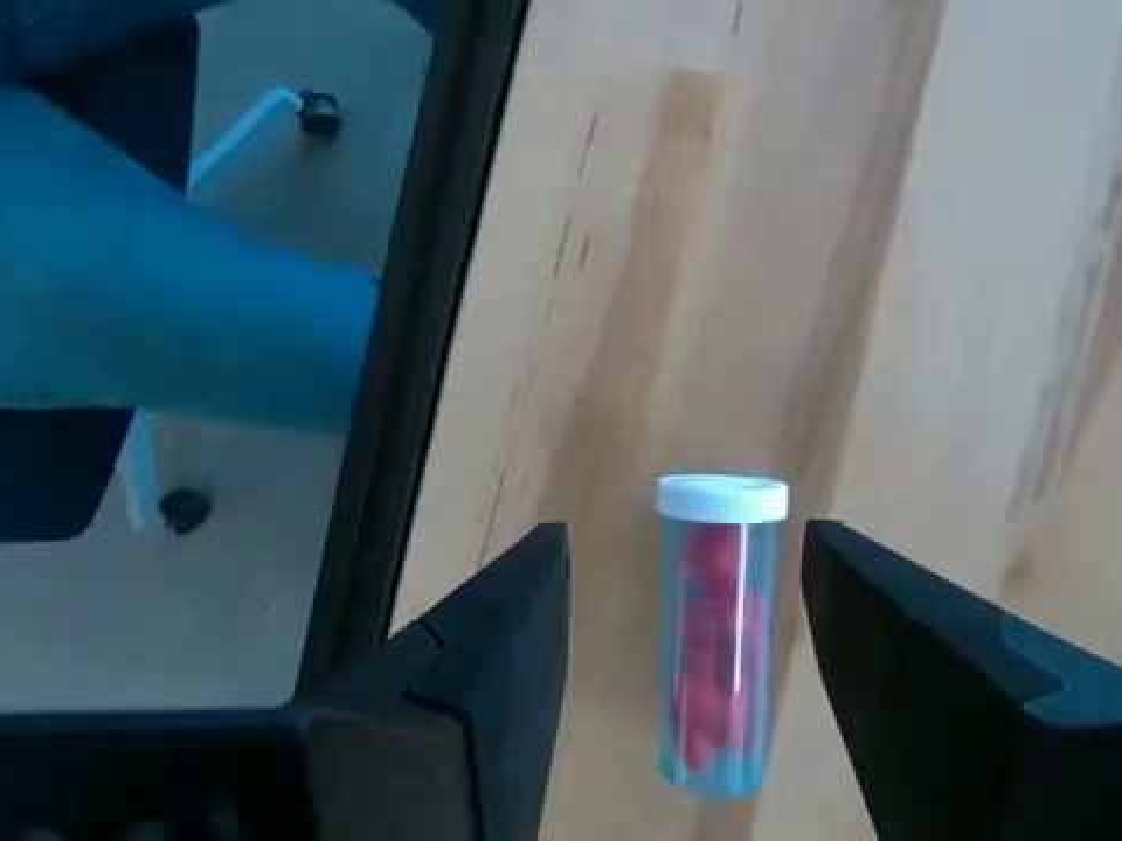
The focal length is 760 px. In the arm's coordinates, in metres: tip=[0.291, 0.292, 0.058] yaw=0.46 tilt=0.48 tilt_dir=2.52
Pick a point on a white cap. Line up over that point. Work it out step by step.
White cap: pixel (723, 498)
Spot straight below the gripper: (723, 530)
Gap right in the picture ≈ 0.001 m
Gap up in the picture ≈ 0.006 m
Picture right, in the arm's axes = (cos(yaw), sin(yaw)) = (cos(0.46), sin(0.46)) = (0.896, 0.444)
Picture up, in the arm's axes = (-sin(yaw), cos(yaw)) = (-0.444, 0.896)
Move = gap right · picture right + gap up · picture up = 0.001 · (0.896, 0.444) + 0.006 · (-0.444, 0.896) = (-0.002, 0.006) m
Goal = tip + move = (0.291, 0.292) + (-0.002, 0.006) = (0.289, 0.298) m
Length of the move = √((-0.002)² + 0.006²) = 0.006 m
Lined up to begin with (within 0.02 m)? 0.006 < 0.02, so yes
